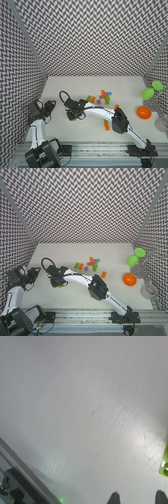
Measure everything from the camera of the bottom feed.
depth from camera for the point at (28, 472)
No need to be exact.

Depth: 26 centimetres.

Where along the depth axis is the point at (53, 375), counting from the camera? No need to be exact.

Around 19 centimetres.

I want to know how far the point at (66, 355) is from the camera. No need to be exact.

Around 17 centimetres.

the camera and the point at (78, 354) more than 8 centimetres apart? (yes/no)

yes

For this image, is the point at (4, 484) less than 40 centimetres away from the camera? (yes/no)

yes

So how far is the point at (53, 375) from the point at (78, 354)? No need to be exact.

roughly 4 centimetres

